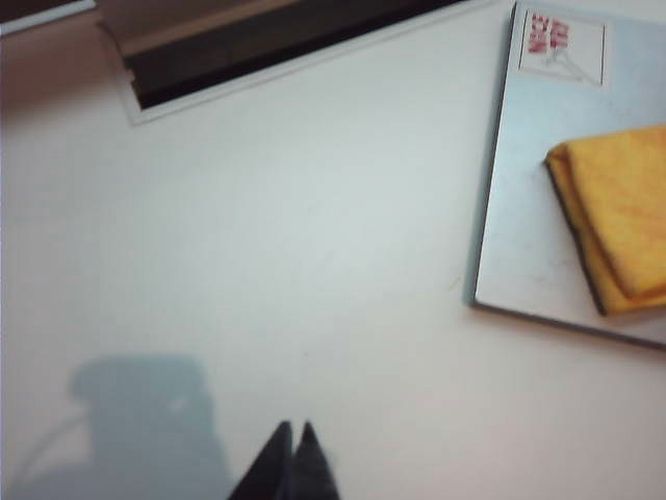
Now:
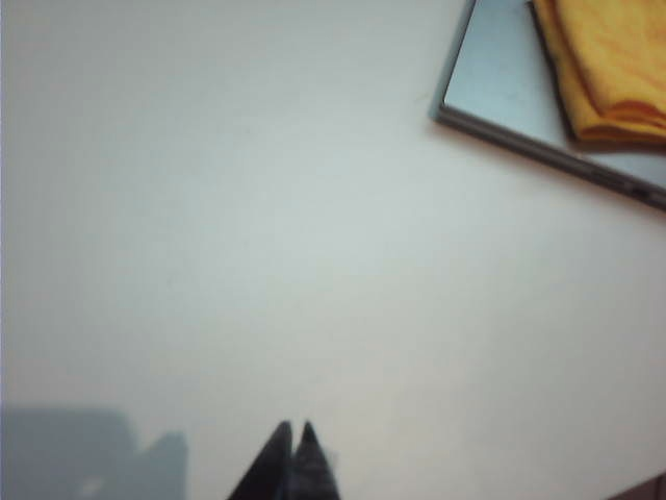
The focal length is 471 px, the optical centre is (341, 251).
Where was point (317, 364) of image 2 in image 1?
out of view
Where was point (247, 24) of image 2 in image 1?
[289, 240]
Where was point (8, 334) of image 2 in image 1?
out of view
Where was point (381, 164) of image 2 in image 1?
[426, 364]
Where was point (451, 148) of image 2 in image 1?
[488, 333]
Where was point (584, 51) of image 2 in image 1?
[605, 231]
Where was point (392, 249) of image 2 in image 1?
[447, 454]
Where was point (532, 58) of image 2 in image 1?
[555, 228]
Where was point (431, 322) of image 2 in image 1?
out of view
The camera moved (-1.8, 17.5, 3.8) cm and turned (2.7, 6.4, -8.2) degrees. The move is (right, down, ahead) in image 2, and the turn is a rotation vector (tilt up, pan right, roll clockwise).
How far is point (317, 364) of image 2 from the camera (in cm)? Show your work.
Same point in image 1: out of view, so can't triangulate
Estimated depth ≈ 27.4 cm
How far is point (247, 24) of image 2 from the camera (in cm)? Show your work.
Same point in image 1: (289, 240)
Lens distortion: small
Corrected for the turn = (289, 240) rotated by (-2.7, -6.4, 8.2) degrees = (236, 251)
Shift in y = 251 - 24 = 227 px
Pixels from centre = 251 - 251 = 0 px
Depth = (focal length · move down - pixels from centre · move ahead) / shift = (471 · 17.5 - 0 · 3.8) / 227 = (8242.5 - 0) / 227 = 8242.5 / 227 = 36.3 cm
